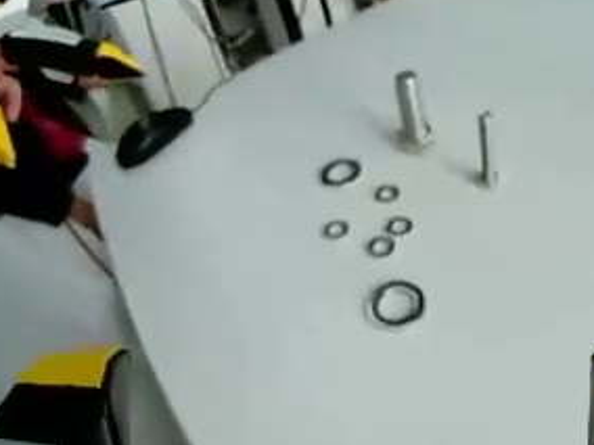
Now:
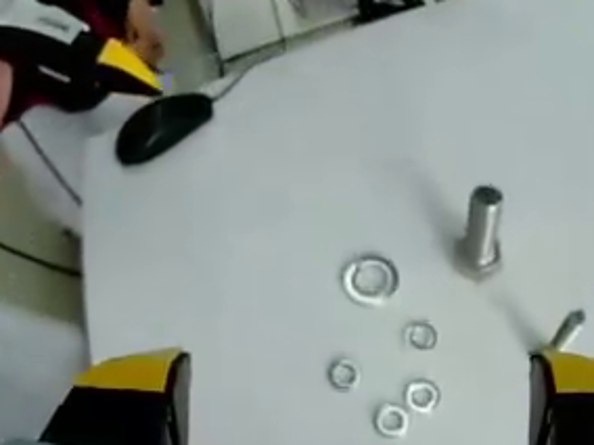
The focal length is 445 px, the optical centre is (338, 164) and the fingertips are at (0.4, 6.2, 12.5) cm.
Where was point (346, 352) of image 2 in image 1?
[334, 217]
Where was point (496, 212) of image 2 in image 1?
[415, 85]
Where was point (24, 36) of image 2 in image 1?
[38, 44]
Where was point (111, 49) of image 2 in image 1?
[107, 47]
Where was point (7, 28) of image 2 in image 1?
[24, 39]
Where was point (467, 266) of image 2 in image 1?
[409, 144]
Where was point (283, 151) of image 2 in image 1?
[255, 125]
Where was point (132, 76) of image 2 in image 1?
[126, 65]
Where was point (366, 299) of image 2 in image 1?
[340, 184]
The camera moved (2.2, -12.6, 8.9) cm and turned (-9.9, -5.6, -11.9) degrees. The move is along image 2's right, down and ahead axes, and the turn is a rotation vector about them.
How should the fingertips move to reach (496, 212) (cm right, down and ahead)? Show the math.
Same point in image 1: (415, 85)
Lens distortion: small
With the camera's turn undone = (415, 85) rotated by (9.9, 5.6, 11.9) degrees = (489, 24)
Shift in y = 24 − 212 = -188 px
Pixels from centre = 24 − 164 = -140 px
Depth = (focal length × move down − pixels from centre × move ahead) / shift = (445 × (-12.6) − (-140) × 8.9) / (-188) = (-5607 − (-1246)) / (-188) = -4361 / (-188) = 23.2 cm
Right of the camera ≈ 8.7 cm
Down from the camera ≈ 2.6 cm
Offset = (right, down, depth) − fingertips = (8.7, 2.6, 23.2) − (0.4, 6.2, 12.5) = (8.3, -3.6, 10.7) cm
Between the fingers? no
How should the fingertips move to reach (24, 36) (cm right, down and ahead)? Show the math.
Same point in image 1: (38, 44)
Lens distortion: too large to triangulate
Estimated depth ≈ 21.0 cm
Right of the camera ≈ -18.9 cm
Down from the camera ≈ -7.7 cm
Offset = (right, down, depth) − fingertips = (-18.9, -7.7, 21.0) − (0.4, 6.2, 12.5) = (-19.3, -13.9, 8.5) cm
Between the fingers? no
